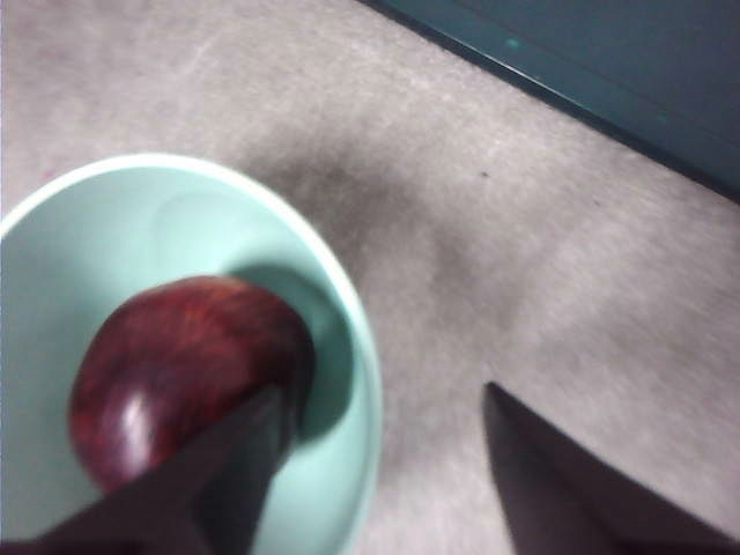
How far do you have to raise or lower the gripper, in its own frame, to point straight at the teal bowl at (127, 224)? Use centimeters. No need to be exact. The gripper's vertical error to the teal bowl at (127, 224), expressed in its own frame, is 3 centimeters up.
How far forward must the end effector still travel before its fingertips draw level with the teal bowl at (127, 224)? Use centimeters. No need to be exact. The remaining forward travel before the fingers are even with the teal bowl at (127, 224) is 5 centimeters.
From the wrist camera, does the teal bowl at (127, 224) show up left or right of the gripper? To grasp the teal bowl at (127, 224), the jaws have to slide left.
